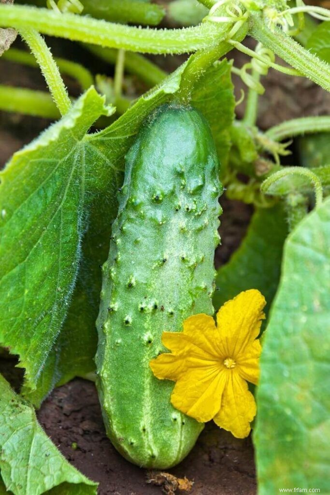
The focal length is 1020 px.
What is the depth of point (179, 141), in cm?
31.7
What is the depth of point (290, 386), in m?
0.266
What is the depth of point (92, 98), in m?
0.297
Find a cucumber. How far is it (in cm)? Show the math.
Pixel: (158, 282)
Edges: (133, 462), (178, 108)
Size in pixels = √((178 - 133)² + (462 - 108)²) = 357 px
Real size ≈ 11.0 cm
Distance = focal length × real size / size in pixels = 1020 × 11.0 / 357 = 31.4 cm
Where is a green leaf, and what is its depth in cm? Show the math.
Pixel: (97, 242)
Edges: (38, 403), (184, 64)
Size in pixels = √((184 - 38)² + (403 - 64)²) = 369 px
Real size ≈ 12.4 cm
Distance = focal length × real size / size in pixels = 1020 × 12.4 / 369 = 34.3 cm
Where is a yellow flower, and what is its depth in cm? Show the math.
Pixel: (217, 363)
Edges: (202, 421), (242, 292)
Size in pixels = √((242 - 202)² + (421 - 292)²) = 135 px
Real size ≈ 4.2 cm
Distance = focal length × real size / size in pixels = 1020 × 4.2 / 135 = 31.7 cm
